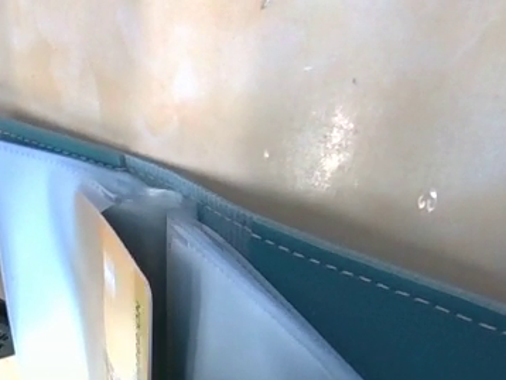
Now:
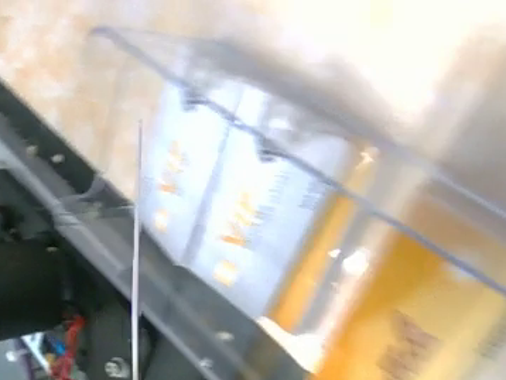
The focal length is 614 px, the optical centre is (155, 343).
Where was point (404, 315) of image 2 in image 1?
out of view
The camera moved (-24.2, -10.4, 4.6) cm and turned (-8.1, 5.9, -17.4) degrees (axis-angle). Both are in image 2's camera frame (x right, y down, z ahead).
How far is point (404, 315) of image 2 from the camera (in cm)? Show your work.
In image 1: out of view, so can't triangulate
Depth by eye ≈ 21.1 cm
